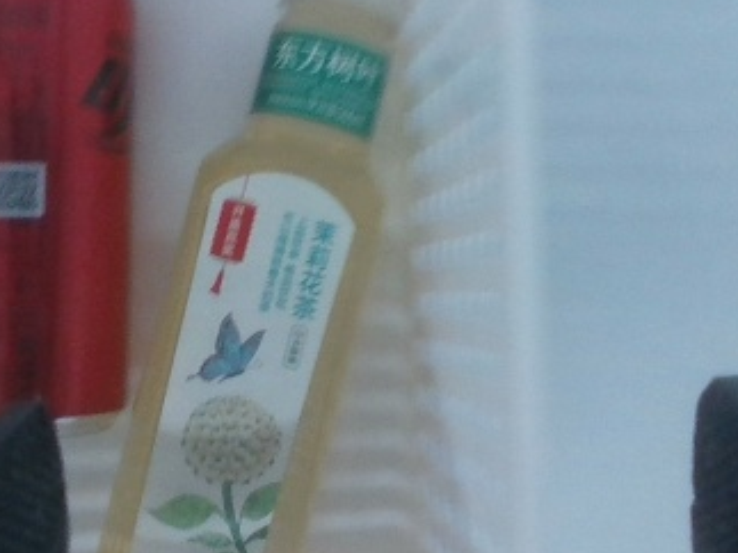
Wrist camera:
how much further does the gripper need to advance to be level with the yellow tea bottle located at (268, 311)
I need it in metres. Roughly 0.156m.
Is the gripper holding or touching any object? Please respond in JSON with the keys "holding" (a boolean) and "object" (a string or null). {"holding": false, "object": null}
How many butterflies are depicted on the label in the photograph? One butterfly
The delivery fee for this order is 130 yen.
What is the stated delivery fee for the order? The stated delivery fee is 130 yen.
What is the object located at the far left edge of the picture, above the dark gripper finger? It is a red package bearing dark markings and a black-and-white square code.
